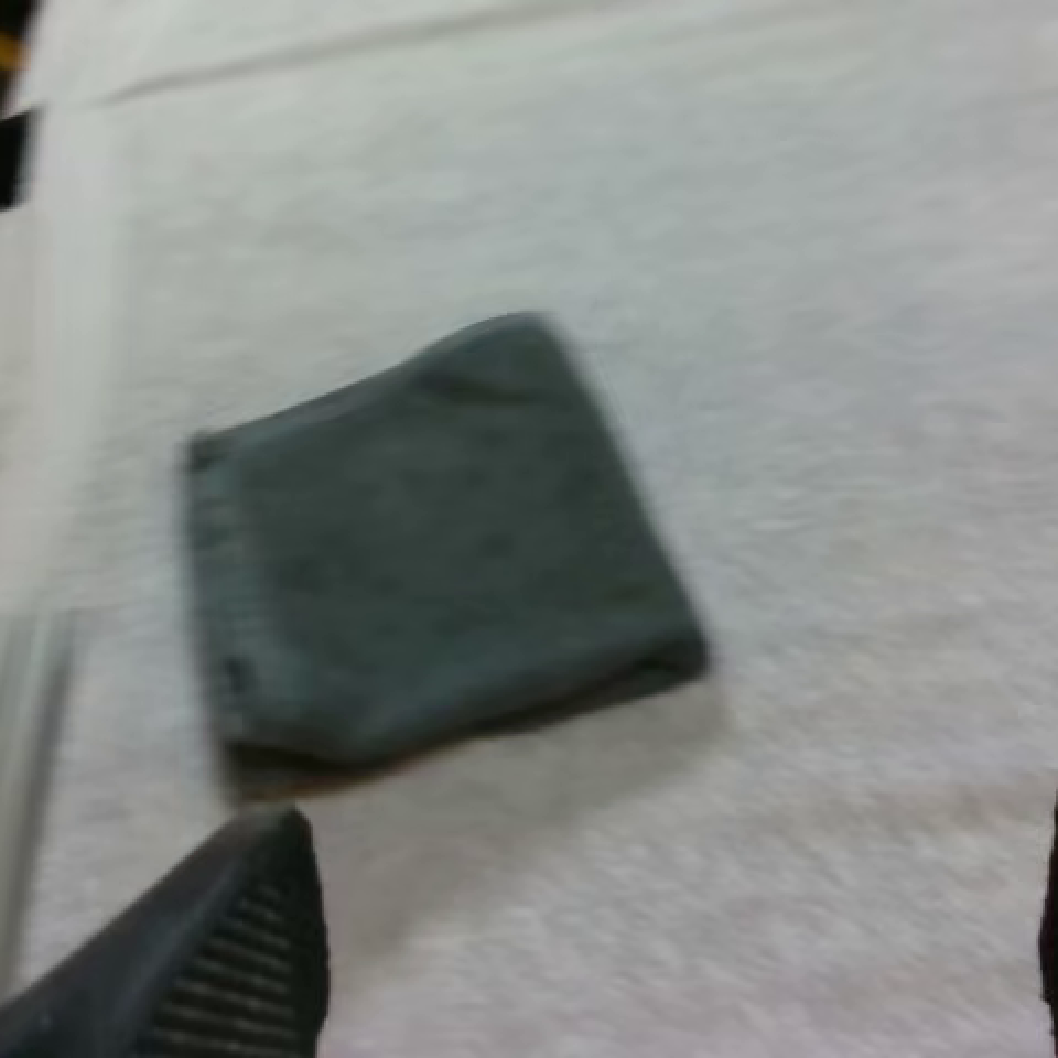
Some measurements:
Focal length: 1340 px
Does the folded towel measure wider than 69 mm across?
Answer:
yes
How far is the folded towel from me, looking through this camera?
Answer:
approximately 414 mm
